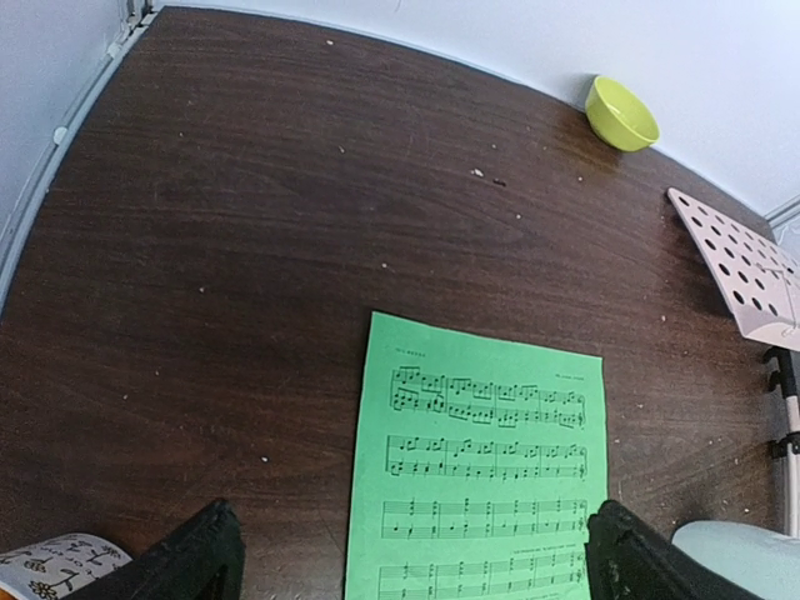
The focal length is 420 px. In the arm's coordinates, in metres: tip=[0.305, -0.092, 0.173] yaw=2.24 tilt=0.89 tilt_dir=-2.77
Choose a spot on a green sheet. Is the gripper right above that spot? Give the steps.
Green sheet: at (479, 480)
Going straight down, the gripper lands at: (322, 500)
Offset right in the picture ~ 0.106 m
Offset up in the picture ~ 0.014 m
Picture right, in the arm's axes = (cos(yaw), sin(yaw)) = (cos(2.24), sin(2.24)) = (-0.620, 0.784)
Picture up, in the arm's axes = (-sin(yaw), cos(yaw)) = (-0.784, -0.620)
Move = offset right * picture right + offset up * picture up = 0.106 * (-0.620, 0.784) + 0.014 * (-0.784, -0.620) = (-0.077, 0.074) m
Target = tip + move = (0.305, -0.092) + (-0.077, 0.074) = (0.228, -0.018) m
Length of the move = sqrt((-0.077)**2 + 0.074**2) = 0.107 m
Lined up (within 0.02 m)? 0.107 >= 0.02, so no
